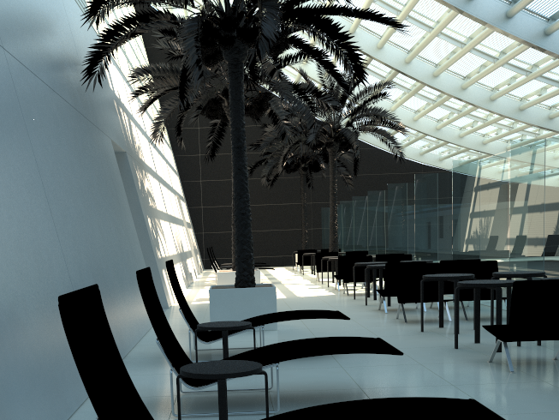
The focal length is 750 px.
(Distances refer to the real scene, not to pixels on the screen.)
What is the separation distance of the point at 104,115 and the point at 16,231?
26.3ft

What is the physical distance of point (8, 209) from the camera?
5.73m

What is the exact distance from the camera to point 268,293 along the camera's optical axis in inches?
434

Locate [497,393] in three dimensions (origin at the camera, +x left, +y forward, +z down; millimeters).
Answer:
(-1827, 6190, 1531)

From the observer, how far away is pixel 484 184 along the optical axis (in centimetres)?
1391

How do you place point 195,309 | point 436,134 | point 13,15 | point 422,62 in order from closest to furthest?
point 13,15
point 195,309
point 422,62
point 436,134

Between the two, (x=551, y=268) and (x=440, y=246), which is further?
(x=440, y=246)

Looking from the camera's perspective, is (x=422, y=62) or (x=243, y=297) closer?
(x=243, y=297)

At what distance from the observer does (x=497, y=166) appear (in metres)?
13.3

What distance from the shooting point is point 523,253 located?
11.3 metres

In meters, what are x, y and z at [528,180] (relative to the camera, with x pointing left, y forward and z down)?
(-3.61, 11.31, -0.39)

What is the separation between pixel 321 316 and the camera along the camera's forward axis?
330 inches

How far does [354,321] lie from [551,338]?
4763 millimetres

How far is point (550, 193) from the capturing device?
36.4 feet

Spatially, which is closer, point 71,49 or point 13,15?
point 13,15

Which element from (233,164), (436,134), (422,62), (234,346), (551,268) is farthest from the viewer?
(436,134)

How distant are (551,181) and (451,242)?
494cm

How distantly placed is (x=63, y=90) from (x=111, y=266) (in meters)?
2.33

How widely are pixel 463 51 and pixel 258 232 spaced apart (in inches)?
670

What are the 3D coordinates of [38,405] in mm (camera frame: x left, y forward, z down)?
(1680, 4992, 1352)

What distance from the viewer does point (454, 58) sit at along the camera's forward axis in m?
22.0

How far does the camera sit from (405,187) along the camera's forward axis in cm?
1983

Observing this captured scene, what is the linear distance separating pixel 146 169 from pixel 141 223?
4.06 metres
